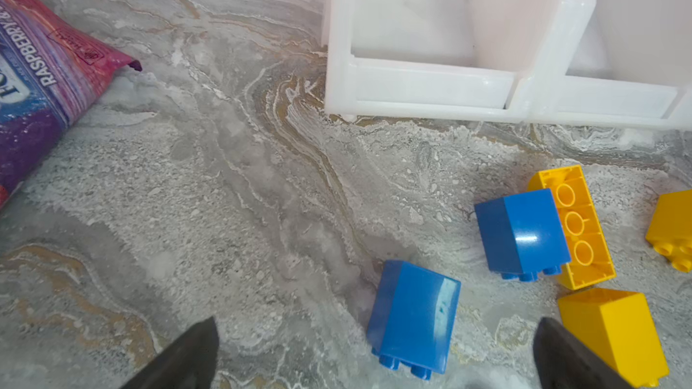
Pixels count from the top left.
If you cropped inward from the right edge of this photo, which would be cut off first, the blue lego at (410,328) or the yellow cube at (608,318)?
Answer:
the yellow cube
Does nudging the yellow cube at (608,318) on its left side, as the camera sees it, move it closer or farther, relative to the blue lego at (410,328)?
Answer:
farther
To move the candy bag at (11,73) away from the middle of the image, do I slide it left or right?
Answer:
left
